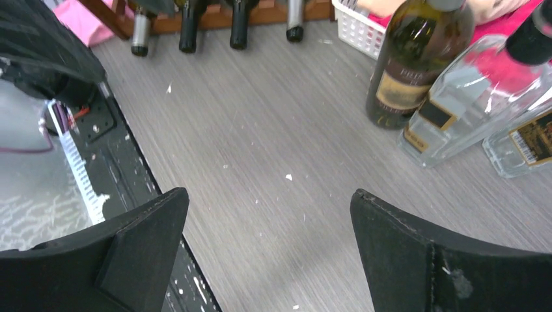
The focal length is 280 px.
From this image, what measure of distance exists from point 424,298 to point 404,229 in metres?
0.020

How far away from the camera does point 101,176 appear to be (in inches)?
19.68

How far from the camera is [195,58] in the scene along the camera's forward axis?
524 millimetres

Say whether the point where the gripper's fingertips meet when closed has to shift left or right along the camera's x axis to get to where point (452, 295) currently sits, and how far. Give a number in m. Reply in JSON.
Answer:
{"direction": "right", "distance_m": 0.045}

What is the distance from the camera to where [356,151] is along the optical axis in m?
0.425

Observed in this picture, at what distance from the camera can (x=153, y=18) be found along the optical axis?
1.710 feet

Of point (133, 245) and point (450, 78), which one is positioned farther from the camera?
point (450, 78)

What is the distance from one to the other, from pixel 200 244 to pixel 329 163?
23.6cm

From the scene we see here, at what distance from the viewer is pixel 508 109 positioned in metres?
0.215

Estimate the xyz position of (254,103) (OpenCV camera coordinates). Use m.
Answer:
(-0.030, -0.095, 0.477)

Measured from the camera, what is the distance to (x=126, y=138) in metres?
0.510

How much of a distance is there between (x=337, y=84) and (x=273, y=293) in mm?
334

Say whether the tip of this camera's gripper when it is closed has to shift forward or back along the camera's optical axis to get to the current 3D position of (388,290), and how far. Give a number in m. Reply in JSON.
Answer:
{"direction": "back", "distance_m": 0.048}

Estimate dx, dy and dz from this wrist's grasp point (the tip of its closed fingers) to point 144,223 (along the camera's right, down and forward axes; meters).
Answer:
(-0.043, 0.005, -0.049)

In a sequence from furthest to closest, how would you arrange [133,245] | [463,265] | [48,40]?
[48,40] > [133,245] > [463,265]

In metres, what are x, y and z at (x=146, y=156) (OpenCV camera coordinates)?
(-0.223, -0.005, 0.495)

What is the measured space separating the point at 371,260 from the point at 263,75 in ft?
1.370

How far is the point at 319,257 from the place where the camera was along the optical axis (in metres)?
0.400

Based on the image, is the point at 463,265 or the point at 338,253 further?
the point at 338,253

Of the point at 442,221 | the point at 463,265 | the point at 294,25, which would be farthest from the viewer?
the point at 294,25

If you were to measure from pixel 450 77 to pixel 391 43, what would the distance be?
0.062m

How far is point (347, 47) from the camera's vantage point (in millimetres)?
467

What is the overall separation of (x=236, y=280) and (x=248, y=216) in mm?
94

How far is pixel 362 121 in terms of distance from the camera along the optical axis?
434 millimetres

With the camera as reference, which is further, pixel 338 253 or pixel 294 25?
pixel 294 25

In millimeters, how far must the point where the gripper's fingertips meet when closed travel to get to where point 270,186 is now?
290

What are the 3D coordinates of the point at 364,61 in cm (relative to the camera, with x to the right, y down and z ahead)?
(15.0, -16.0, 45.6)
